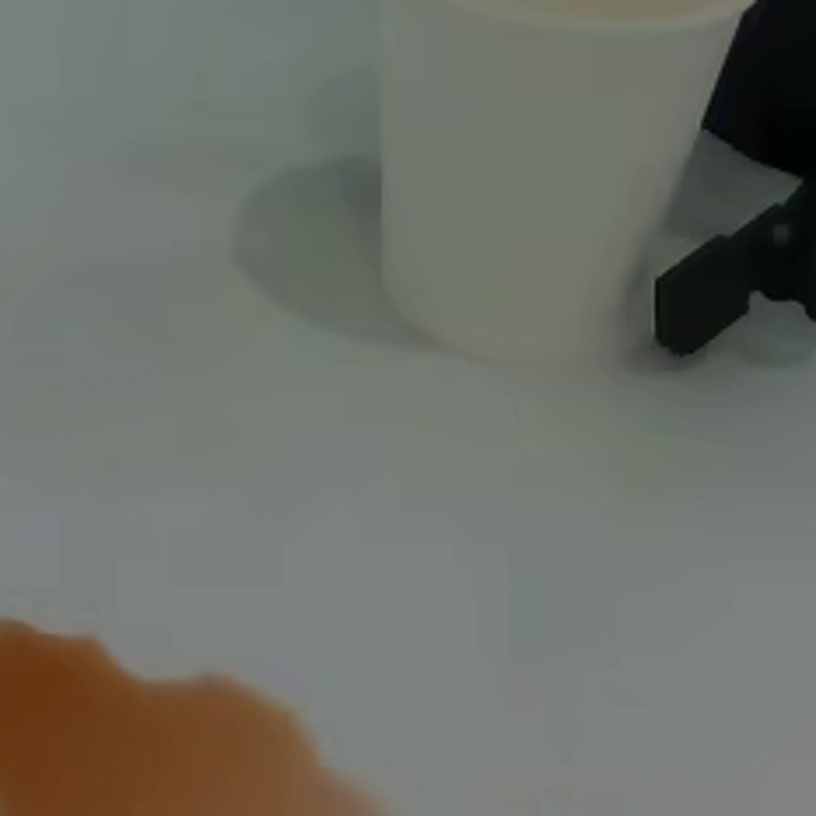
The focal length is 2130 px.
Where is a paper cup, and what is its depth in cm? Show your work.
Position in the image: (537, 141)
Edges: (381, 47), (682, 170)
Size in the image = √((682 − 381)² + (170 − 47)²) = 325 px
Real size ≈ 6.1 cm
Depth = focal length × real size / size in the image = 2130 × 6.1 / 325 = 40.0 cm
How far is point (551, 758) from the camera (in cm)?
33.7
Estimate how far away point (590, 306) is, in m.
0.41
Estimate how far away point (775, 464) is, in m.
0.40
